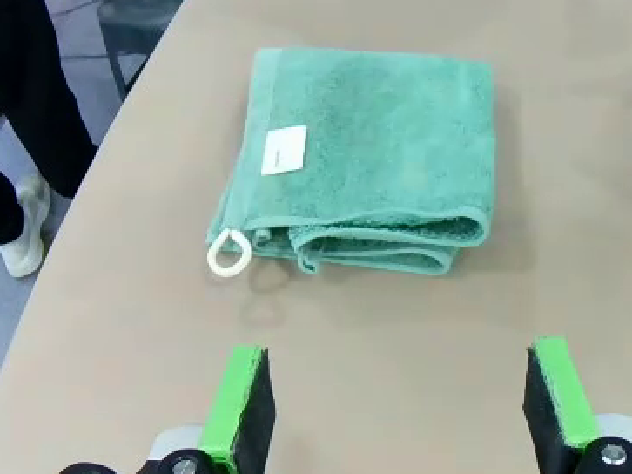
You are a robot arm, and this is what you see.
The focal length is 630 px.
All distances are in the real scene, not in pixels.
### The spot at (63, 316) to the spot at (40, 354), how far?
0.032 m

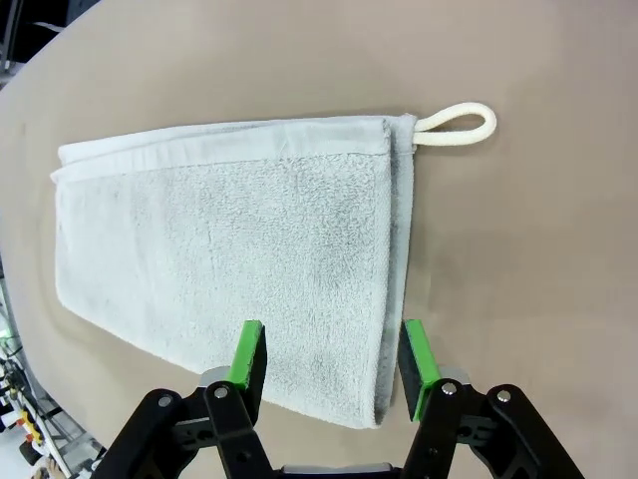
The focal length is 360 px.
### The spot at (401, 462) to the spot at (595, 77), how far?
0.239 m

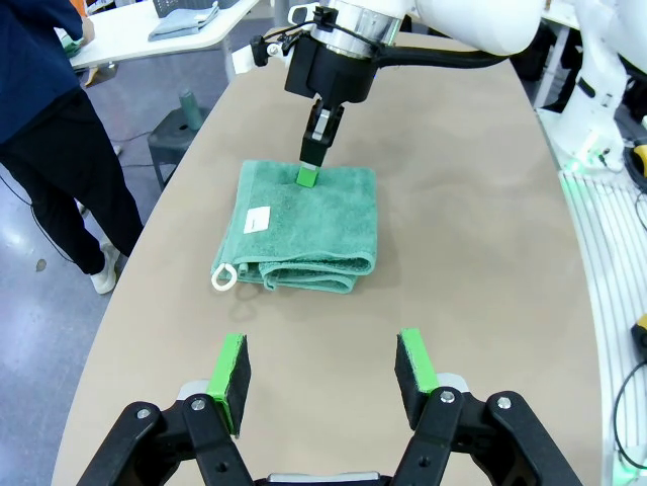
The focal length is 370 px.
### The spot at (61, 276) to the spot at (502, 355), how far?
1.850 m

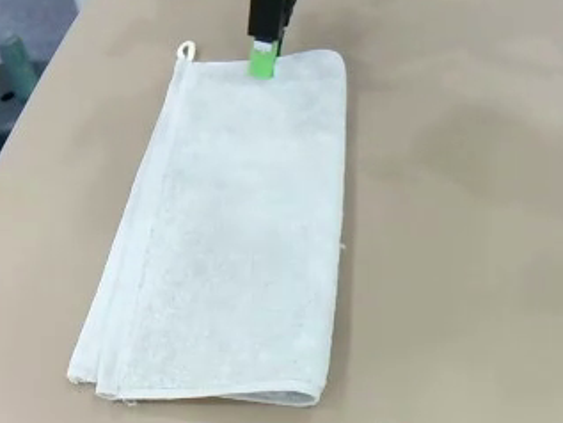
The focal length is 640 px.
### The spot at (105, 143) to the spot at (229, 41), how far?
0.183 m

